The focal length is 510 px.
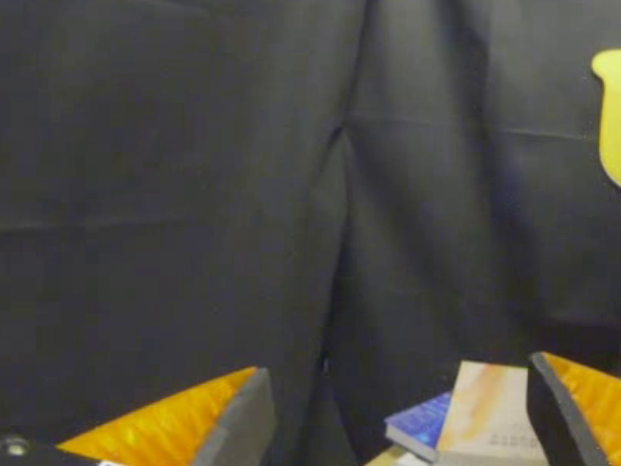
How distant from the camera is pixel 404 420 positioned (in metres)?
0.678

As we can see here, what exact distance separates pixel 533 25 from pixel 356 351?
2.913ft

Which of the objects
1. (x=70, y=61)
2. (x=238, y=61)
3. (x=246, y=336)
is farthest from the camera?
(x=246, y=336)

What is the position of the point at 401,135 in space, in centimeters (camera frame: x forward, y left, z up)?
(98.3, -18.5, 22.4)

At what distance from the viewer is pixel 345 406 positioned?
3.777ft

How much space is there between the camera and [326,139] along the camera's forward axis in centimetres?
100.5

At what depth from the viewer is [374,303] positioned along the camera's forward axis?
3.476 feet

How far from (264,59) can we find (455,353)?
2.572 feet

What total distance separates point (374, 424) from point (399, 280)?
0.432m

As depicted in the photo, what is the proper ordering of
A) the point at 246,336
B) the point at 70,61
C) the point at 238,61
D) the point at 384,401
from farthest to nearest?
the point at 384,401 → the point at 246,336 → the point at 238,61 → the point at 70,61

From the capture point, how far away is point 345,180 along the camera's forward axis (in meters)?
1.043

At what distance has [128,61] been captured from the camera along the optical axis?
2.246ft

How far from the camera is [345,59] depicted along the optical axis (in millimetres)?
985

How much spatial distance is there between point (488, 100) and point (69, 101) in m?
0.767

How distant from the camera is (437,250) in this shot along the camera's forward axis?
993 millimetres

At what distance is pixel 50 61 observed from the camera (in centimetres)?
60.0

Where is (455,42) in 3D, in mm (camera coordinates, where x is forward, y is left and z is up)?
(914, -296, 438)

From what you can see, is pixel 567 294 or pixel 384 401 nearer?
pixel 567 294

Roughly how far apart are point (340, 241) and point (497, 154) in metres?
0.389

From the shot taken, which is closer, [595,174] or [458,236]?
[595,174]

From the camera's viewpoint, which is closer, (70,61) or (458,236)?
(70,61)

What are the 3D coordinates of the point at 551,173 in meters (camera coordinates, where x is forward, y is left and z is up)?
(0.877, -0.467, 0.117)

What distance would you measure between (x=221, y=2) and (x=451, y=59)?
0.483 m
